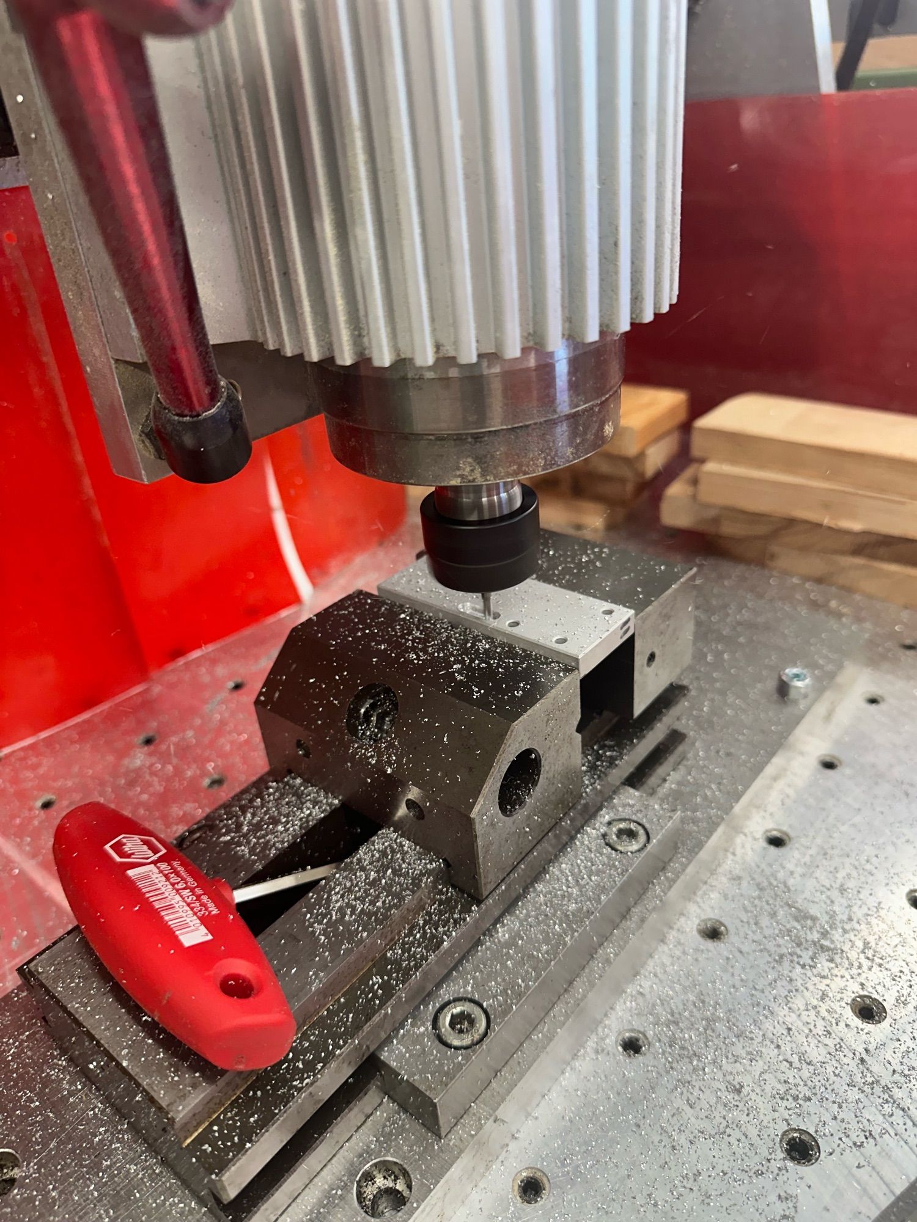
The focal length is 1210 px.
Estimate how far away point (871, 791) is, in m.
0.478
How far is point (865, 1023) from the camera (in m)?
0.398
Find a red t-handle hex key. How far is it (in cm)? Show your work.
Pixel: (176, 936)
Edge pixels: (66, 814), (281, 1056)
Apparent size = √((281 - 66)² + (1056 - 814)²) = 324 px
Real size ≈ 9.3 cm
Depth = focal length × real size / apparent size = 1210 × 9.3 / 324 = 34.7 cm
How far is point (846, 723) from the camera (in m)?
0.512
